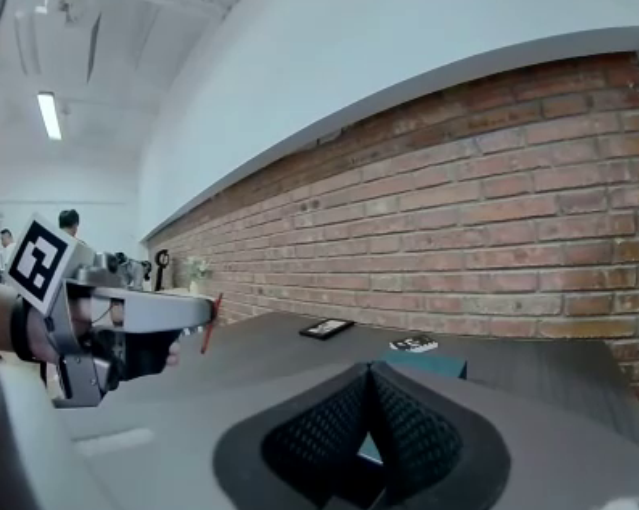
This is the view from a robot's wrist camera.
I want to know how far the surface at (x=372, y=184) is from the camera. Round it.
Looks like 71 cm.
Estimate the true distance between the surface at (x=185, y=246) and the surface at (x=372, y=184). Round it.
It comes to 208 cm.
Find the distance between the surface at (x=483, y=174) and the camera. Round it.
Looks like 48 cm.
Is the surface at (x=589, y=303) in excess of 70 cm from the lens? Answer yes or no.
No
